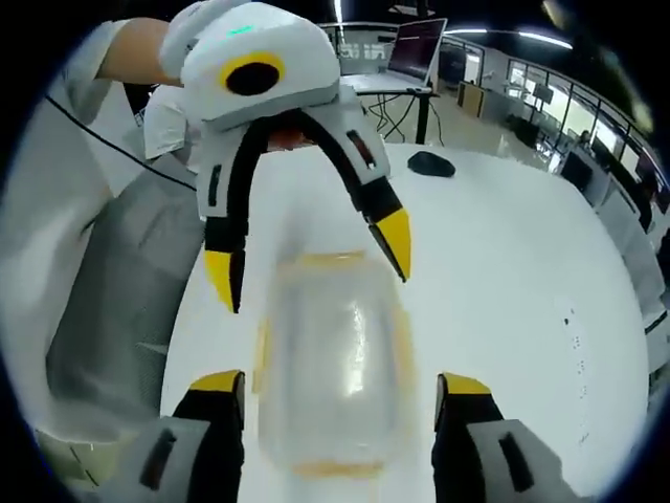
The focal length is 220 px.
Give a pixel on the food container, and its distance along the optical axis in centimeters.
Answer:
(330, 362), 21.4 centimeters

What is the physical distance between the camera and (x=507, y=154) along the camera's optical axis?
2.173 metres

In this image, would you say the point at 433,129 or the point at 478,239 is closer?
the point at 478,239

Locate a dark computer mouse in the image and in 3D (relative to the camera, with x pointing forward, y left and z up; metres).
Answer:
(431, 162), at (0.385, -0.196, 0.215)

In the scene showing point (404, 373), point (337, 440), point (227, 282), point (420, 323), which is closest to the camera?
point (227, 282)

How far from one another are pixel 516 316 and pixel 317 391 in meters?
0.265

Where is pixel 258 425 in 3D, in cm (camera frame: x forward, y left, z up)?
(17.5, 8.1, -16.3)

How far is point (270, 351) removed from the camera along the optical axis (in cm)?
22.4

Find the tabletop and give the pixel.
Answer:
[503, 272]

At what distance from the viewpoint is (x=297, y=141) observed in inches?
6.11

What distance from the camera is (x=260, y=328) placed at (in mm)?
240

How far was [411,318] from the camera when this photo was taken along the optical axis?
0.234 meters

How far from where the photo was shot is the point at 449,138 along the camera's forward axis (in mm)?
2289

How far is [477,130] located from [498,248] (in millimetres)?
3966

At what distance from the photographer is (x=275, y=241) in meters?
0.316

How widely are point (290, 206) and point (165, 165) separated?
0.261 m

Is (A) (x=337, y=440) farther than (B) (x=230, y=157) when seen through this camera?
Yes

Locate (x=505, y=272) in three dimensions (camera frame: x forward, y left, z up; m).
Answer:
(0.254, -0.247, -0.007)

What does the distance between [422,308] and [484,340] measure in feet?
0.292

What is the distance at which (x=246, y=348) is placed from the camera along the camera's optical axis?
0.226 meters
